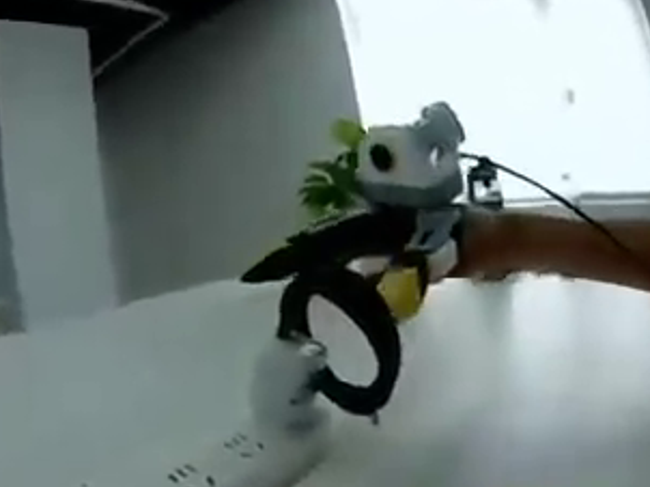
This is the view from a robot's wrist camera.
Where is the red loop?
The loop is black, not red, and it's in the middle of the view, just below the hand.
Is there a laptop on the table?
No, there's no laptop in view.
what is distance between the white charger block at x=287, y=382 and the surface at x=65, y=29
3.32 meters
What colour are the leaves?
The leaves are green.
